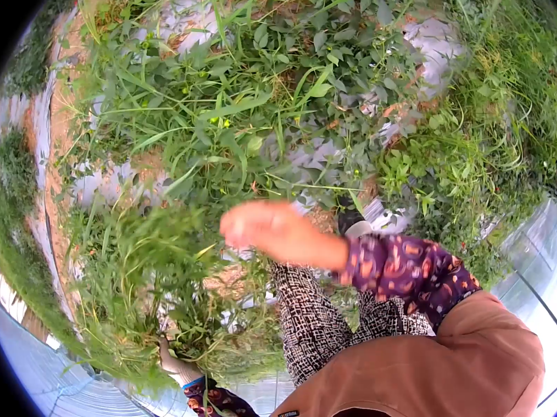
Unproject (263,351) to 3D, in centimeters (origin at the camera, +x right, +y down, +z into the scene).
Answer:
(-16.6, 129.3, 162.1)

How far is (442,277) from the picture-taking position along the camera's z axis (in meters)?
0.22

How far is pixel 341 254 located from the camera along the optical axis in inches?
10.31

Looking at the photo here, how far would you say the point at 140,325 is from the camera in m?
0.37

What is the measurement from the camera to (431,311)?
20.9 centimetres

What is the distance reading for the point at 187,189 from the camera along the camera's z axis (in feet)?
1.47

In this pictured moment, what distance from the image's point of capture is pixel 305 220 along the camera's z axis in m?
0.25

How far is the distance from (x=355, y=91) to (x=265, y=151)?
388 mm

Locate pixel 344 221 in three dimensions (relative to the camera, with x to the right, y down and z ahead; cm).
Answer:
(28.1, 5.6, 88.5)

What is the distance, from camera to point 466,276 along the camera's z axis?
0.20m

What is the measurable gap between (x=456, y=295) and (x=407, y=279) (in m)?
0.08

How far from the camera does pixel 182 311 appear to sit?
45.0 cm

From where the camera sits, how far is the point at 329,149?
0.76 m

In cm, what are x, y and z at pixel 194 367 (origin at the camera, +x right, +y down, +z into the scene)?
(-20.9, 37.2, 37.2)

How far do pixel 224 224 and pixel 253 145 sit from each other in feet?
0.83

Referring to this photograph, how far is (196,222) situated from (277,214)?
1.132 feet
